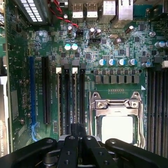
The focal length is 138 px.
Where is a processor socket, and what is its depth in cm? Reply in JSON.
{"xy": [117, 121], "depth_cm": 18.6}
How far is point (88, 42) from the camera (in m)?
0.182
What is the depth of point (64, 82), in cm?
18.5
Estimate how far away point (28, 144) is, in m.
0.167
